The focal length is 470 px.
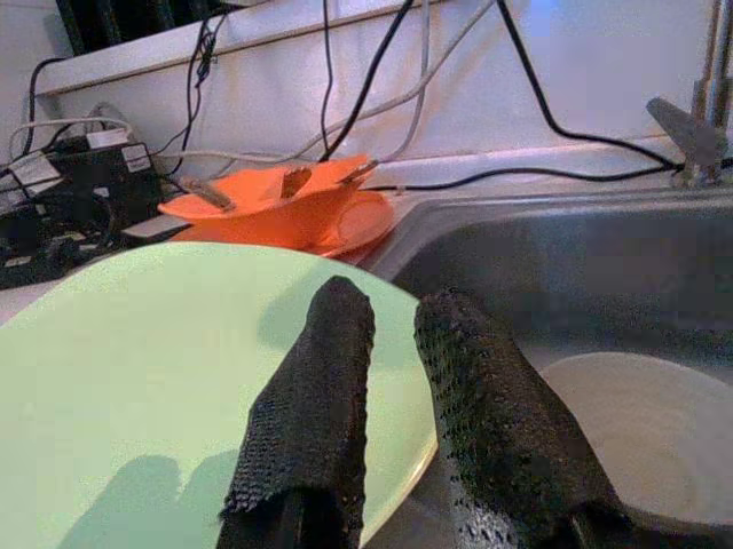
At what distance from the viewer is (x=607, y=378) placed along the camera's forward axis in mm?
402

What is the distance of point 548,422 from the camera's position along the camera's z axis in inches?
2.43

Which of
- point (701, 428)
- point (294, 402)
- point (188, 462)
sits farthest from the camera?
point (701, 428)

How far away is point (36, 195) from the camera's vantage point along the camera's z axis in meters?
0.617

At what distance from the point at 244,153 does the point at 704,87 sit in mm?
532

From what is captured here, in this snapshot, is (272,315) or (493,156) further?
(493,156)

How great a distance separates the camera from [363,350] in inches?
3.17

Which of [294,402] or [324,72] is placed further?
[324,72]

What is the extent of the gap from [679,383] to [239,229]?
395 millimetres

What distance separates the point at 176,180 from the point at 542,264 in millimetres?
545

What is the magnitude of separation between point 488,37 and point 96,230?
53.2 centimetres

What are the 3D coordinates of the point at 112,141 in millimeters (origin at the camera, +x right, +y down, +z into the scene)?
(-361, -181, 646)

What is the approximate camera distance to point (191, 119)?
66.6cm

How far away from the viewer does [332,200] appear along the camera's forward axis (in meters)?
0.390

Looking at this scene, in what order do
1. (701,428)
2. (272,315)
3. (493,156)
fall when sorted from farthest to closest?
1. (493,156)
2. (701,428)
3. (272,315)

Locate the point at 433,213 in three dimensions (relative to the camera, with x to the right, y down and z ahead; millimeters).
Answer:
(69, -57, 471)

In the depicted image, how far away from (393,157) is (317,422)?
21.02 inches

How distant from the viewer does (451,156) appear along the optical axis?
0.547 meters

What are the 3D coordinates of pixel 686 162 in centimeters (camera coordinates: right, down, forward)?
(29.0, -9.6, 41.2)

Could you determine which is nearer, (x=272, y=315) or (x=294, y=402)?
(x=294, y=402)

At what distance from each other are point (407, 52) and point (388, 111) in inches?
2.67

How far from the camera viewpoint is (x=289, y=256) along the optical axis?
0.223 metres

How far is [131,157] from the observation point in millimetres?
654
